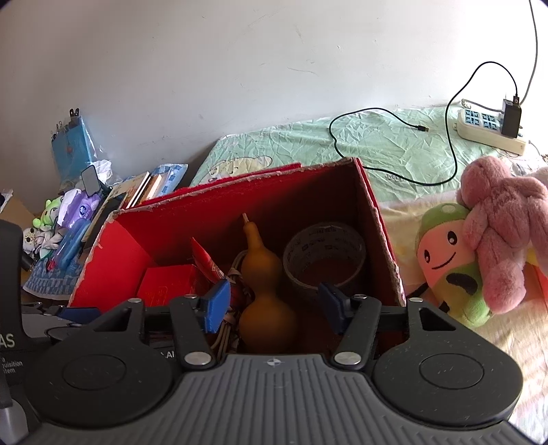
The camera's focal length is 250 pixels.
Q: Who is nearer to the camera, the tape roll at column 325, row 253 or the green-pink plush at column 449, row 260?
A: the green-pink plush
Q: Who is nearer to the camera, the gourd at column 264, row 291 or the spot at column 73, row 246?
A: the gourd at column 264, row 291
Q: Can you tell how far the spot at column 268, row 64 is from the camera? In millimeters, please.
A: ~498 millimeters
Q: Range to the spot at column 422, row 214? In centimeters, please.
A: ~30.5 centimeters
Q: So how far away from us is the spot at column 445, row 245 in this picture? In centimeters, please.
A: ~19.9 centimeters
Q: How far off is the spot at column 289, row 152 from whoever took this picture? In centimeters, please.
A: ~50.2 centimeters
